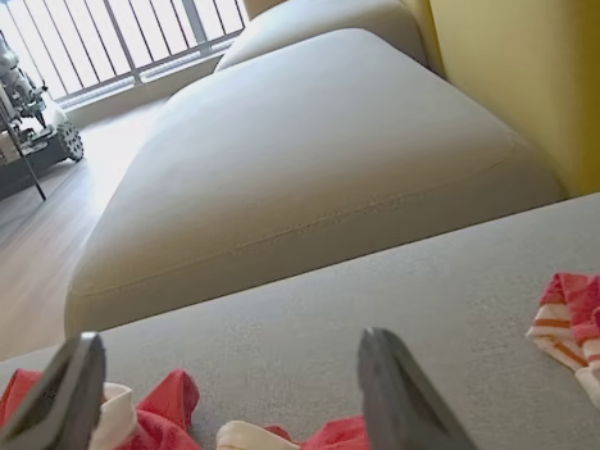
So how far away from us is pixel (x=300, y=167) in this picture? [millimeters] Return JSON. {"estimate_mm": 750}
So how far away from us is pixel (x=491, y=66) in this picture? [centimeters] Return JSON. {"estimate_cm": 93.1}
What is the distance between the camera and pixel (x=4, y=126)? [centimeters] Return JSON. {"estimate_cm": 263.0}
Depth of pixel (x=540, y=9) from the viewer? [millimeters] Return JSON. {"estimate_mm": 651}
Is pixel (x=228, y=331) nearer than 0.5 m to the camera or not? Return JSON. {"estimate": true}
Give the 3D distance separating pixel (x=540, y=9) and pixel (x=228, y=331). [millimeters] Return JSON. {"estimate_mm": 453}
